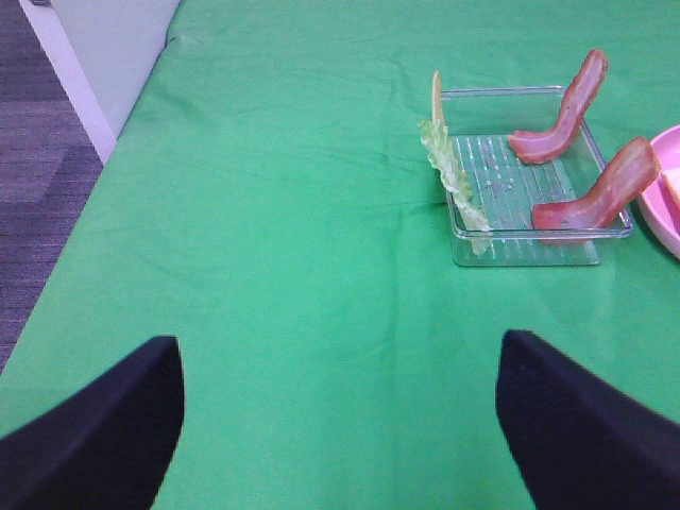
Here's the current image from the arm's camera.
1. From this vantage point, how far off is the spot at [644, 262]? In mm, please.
Around 436 mm
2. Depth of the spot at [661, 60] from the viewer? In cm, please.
Around 62.8 cm
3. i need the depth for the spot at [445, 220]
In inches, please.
Around 18.8 in
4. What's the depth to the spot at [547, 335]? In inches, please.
Around 15.6 in
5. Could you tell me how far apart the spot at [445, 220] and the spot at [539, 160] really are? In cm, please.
Around 12.1 cm
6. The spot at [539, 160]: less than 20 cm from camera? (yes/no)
No
